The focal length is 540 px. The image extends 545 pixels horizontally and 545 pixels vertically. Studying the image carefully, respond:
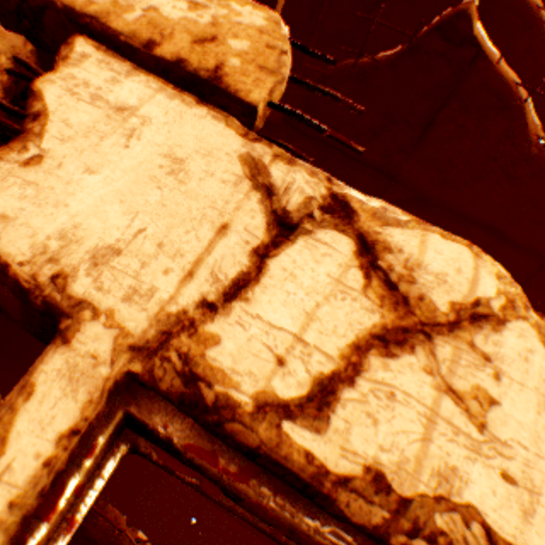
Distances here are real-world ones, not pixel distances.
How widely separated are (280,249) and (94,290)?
40 cm

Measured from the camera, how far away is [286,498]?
3.27 feet

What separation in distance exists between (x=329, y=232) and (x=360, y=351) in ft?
0.90

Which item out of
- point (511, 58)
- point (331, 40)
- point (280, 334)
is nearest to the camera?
point (280, 334)

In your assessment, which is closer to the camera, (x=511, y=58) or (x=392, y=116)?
(x=392, y=116)

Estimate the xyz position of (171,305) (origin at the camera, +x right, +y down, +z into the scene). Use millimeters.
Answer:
(-198, 59, 1048)

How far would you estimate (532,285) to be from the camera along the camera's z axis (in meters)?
9.15

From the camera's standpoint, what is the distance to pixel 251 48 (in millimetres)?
1522

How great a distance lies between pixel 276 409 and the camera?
1015 mm

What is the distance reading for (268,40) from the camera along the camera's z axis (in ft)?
5.13

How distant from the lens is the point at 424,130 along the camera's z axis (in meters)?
7.93

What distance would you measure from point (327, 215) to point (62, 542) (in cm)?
82

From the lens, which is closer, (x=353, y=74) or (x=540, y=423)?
(x=540, y=423)

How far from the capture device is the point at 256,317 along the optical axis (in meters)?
1.09

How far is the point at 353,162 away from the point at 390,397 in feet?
26.4

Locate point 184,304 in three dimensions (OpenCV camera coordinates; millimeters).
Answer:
(-173, 56, 1059)

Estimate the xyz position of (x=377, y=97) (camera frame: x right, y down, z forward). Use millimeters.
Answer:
(1465, -2516, 7762)

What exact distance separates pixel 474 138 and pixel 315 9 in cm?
441

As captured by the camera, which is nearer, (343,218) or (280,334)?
(280,334)

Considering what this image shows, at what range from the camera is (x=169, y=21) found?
1493 mm

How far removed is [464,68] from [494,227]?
265 centimetres

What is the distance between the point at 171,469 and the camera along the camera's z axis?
992 mm

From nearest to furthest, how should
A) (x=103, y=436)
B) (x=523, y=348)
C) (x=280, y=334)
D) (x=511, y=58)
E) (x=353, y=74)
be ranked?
1. (x=103, y=436)
2. (x=280, y=334)
3. (x=523, y=348)
4. (x=353, y=74)
5. (x=511, y=58)
